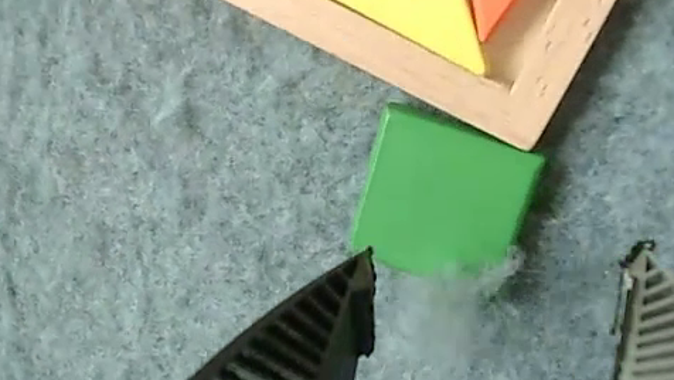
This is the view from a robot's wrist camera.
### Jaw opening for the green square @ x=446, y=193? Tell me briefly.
Something like 3.4 centimetres.

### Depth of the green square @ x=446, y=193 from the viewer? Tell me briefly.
Roughly 13.3 centimetres.

